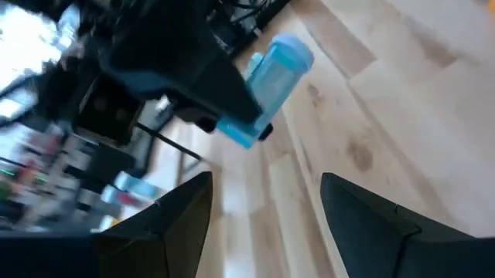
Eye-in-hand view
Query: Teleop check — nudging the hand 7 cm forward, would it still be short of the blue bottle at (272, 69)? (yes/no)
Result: no
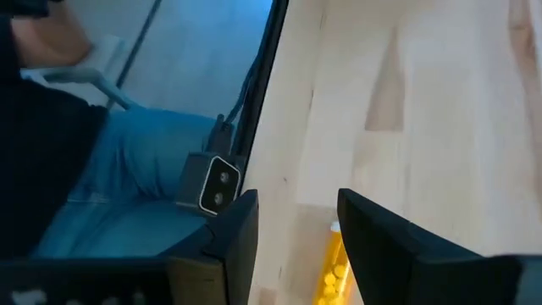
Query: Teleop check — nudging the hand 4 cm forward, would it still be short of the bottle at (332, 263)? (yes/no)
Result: yes
